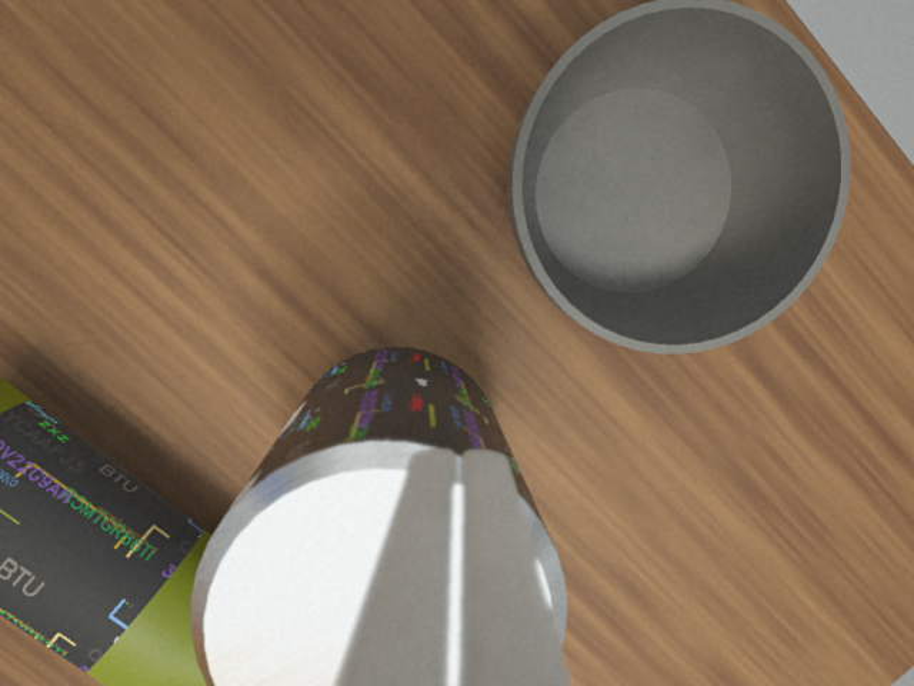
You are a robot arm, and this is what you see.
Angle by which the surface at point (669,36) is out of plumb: 12°
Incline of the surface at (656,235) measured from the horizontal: 0°
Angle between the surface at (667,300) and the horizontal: 59°
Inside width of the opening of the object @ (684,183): 9.2 centimetres
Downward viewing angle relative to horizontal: 80°
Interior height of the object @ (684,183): 4.0 centimetres
